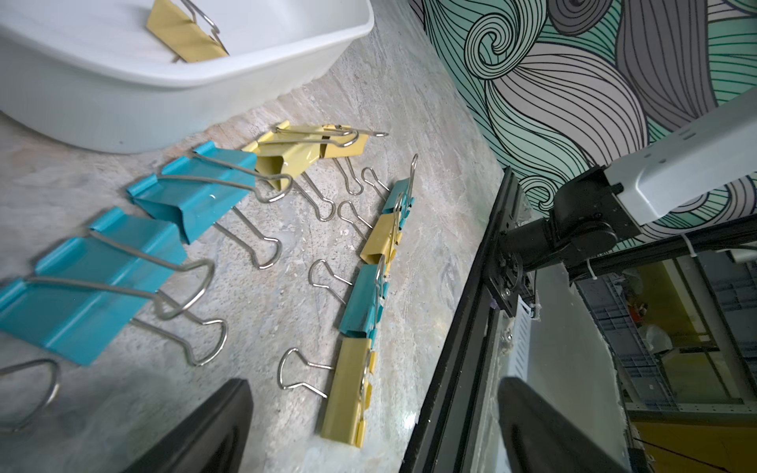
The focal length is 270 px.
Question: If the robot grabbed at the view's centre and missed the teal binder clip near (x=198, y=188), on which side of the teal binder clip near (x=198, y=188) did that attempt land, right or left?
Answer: right

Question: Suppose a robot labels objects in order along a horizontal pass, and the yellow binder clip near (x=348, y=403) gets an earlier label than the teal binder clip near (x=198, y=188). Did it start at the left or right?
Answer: right

